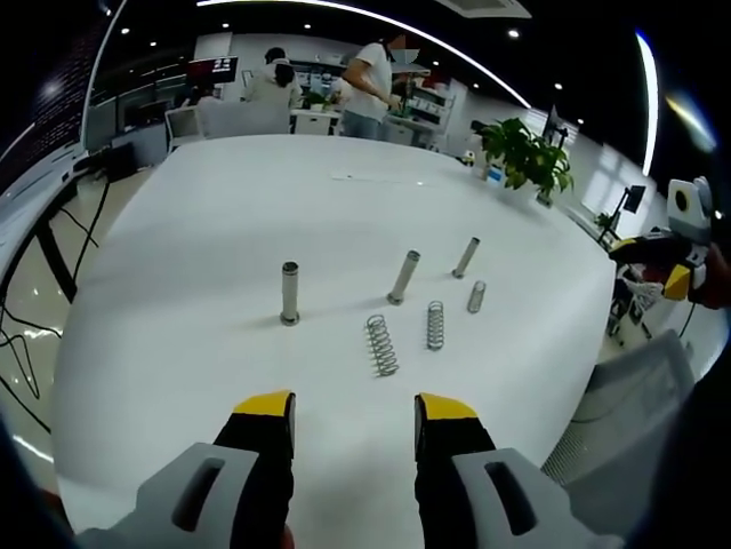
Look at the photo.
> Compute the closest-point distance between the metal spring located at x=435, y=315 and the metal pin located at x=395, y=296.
0.029 m
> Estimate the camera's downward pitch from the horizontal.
39°
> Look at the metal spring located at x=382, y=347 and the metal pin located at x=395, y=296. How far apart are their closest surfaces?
0.022 m
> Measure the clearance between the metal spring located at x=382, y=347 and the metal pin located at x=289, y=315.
0.061 m
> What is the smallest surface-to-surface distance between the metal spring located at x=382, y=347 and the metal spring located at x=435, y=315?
0.035 m
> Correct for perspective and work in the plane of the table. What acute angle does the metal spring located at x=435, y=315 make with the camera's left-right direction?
81°
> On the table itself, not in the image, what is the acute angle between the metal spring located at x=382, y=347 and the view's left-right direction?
80°
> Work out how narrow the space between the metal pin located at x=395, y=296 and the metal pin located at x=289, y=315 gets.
0.091 m
